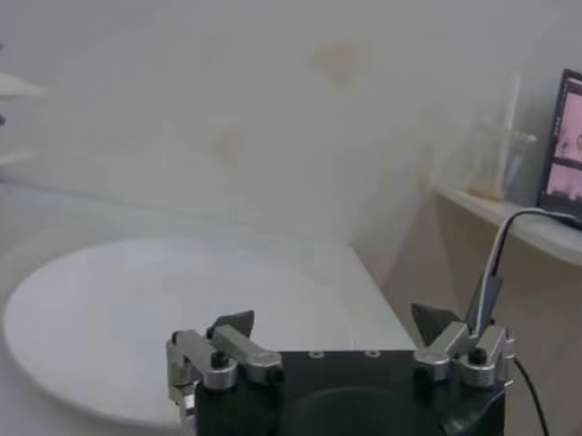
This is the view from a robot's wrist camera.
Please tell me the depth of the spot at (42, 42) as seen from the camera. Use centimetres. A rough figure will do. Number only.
64
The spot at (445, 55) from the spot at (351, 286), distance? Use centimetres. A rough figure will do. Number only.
45
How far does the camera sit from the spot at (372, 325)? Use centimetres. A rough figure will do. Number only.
48
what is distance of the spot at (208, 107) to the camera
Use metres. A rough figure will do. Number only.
0.68
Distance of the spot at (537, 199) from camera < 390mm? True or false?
False.
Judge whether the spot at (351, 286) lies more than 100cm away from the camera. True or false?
False.
